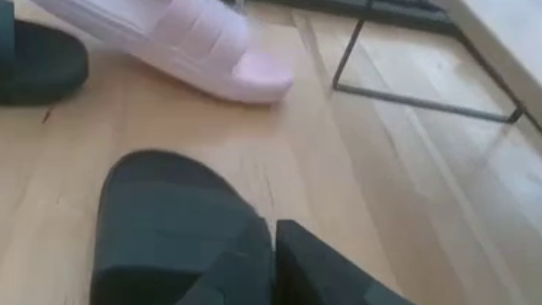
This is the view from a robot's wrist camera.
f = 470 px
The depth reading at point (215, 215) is 9.1 inches.
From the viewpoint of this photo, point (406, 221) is 14.0 inches away.
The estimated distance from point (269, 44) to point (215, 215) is 12.9 inches.
